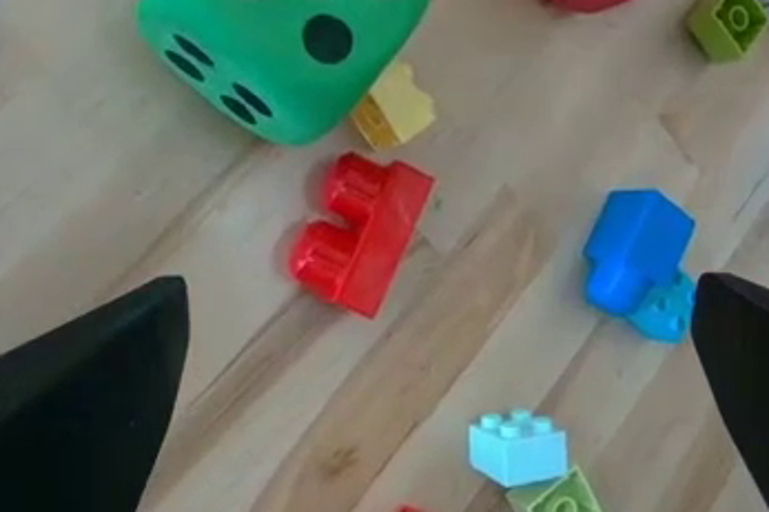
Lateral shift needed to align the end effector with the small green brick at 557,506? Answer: The horizontal offset in the image from the tool tip to the small green brick at 557,506 is 7.0 centimetres right.
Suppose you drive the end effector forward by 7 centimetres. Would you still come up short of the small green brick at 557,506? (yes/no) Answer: yes
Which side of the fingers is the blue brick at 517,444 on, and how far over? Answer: Compared with the fingertips, the blue brick at 517,444 sits off to the side by 4.7 centimetres right.
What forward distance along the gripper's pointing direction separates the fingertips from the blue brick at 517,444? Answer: The approach-axis offset between the TCP and the blue brick at 517,444 is 15.4 centimetres.
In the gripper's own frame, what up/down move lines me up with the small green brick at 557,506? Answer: The gripper's vertical error to the small green brick at 557,506, expressed in its own frame, is 20.1 centimetres down.
